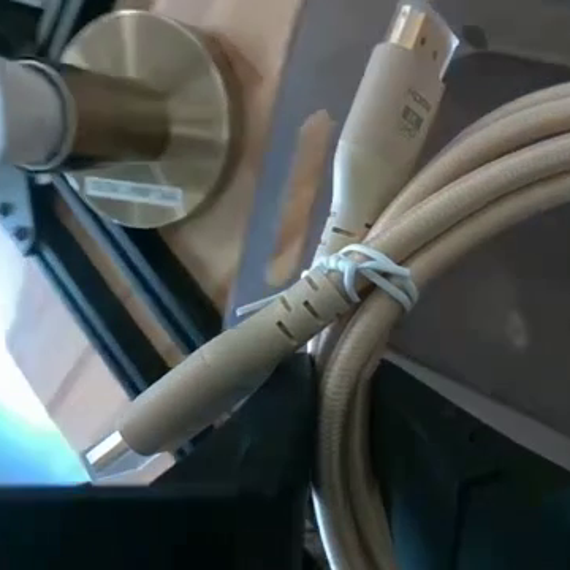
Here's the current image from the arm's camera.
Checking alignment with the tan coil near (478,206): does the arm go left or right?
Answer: right
